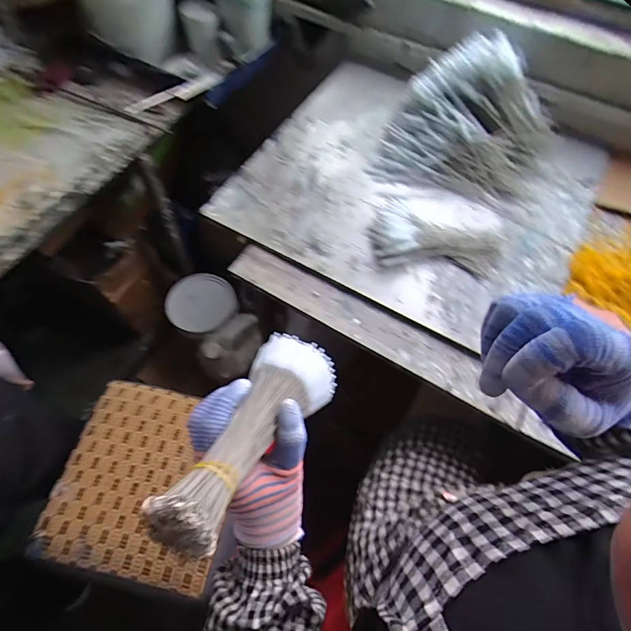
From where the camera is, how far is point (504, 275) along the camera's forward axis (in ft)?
2.137

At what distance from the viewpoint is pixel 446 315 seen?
2.035 ft

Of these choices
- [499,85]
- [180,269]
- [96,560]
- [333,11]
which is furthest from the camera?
[180,269]

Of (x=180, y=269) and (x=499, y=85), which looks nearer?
(x=499, y=85)

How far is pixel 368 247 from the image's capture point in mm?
680

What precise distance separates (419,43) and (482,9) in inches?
5.47

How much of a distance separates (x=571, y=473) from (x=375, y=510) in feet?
1.064

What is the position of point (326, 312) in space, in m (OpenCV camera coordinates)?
(0.018, -0.005, 0.634)

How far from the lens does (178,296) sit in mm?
1189

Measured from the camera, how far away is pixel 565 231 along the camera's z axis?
2.300 feet

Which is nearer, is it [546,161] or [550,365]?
[550,365]

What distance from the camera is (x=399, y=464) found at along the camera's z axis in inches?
24.32

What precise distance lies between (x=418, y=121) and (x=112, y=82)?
2.122 ft

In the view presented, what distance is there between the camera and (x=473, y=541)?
247mm

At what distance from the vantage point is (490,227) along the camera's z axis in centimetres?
68.6

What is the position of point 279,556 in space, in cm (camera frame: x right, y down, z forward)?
(-2.9, 19.8, 33.3)

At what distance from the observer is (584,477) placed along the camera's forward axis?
0.959 ft

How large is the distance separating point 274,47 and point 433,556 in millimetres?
1059

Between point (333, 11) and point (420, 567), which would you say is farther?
point (333, 11)

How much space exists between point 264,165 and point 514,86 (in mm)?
472

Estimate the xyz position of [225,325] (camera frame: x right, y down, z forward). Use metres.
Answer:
(-0.248, 0.027, 1.112)

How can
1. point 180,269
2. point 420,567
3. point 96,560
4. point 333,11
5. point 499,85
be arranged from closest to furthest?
point 420,567
point 96,560
point 499,85
point 333,11
point 180,269

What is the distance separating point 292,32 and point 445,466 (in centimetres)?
96.9
